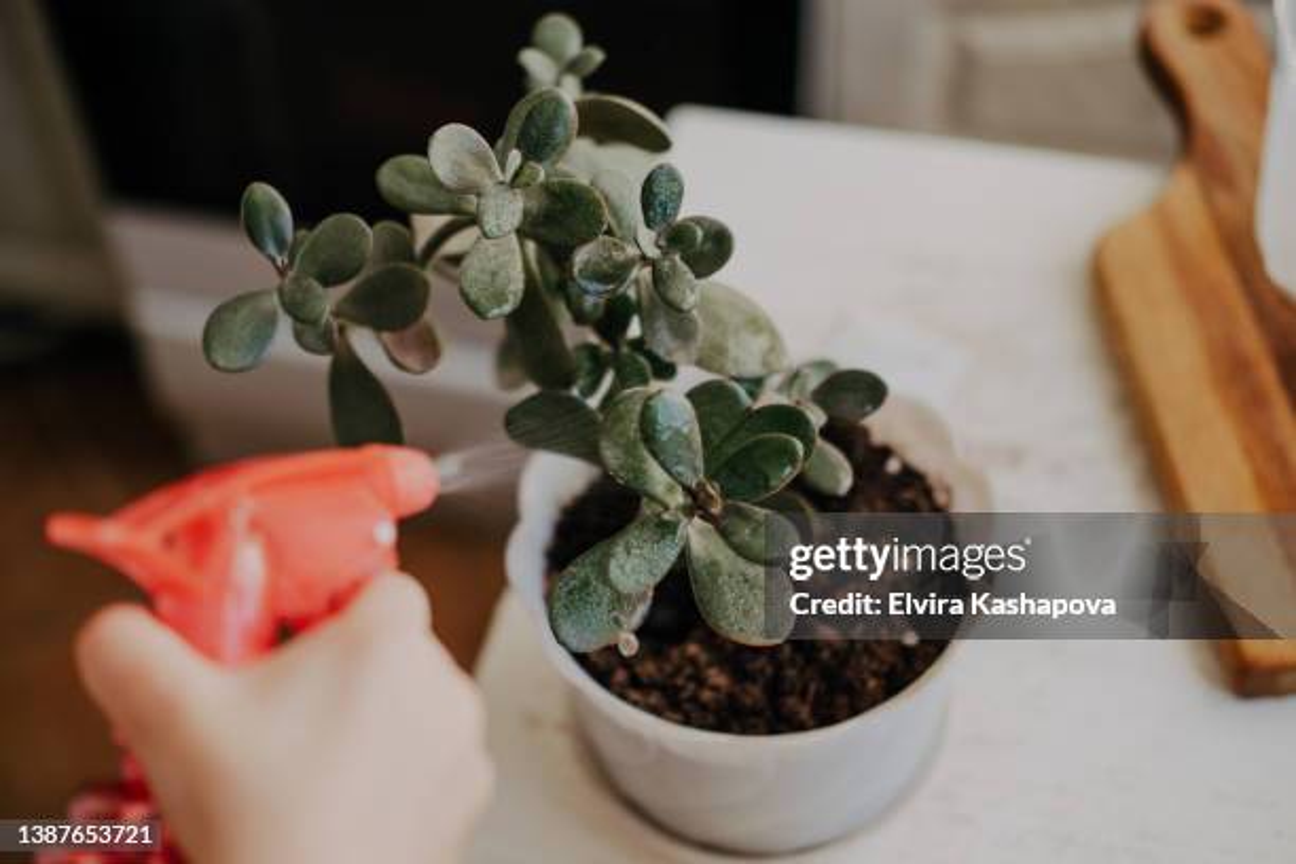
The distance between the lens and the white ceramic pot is 64.1cm.
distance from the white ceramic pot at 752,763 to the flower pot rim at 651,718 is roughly 3.2cm
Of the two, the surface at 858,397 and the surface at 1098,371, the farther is the surface at 1098,371.
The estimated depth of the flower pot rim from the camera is 63.7cm.
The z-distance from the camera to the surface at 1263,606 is 70.0cm.
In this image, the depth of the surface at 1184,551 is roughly 73.1cm.
